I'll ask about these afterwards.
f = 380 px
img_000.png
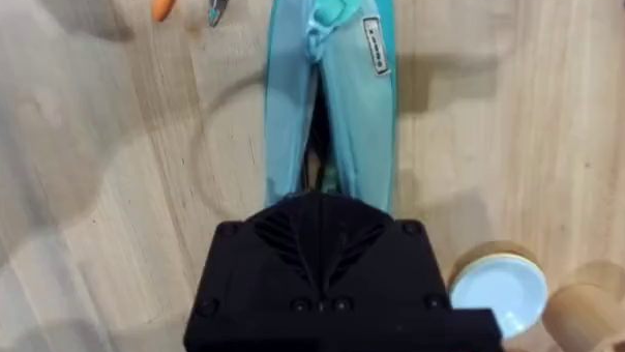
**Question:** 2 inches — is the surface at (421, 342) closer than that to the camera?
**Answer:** No

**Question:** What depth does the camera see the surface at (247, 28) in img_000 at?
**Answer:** 10.3 inches

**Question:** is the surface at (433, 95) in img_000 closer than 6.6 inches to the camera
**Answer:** No

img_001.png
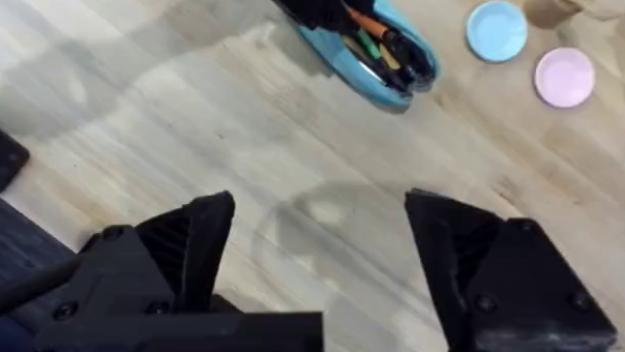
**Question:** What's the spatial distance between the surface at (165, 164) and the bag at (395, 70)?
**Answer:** 12.6 inches

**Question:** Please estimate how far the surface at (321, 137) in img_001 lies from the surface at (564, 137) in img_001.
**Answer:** 12.9 inches

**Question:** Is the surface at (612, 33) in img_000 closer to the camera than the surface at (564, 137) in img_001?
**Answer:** Yes

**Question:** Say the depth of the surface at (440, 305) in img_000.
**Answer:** 4.9 inches

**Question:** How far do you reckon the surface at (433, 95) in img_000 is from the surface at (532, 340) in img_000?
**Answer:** 9.6 inches

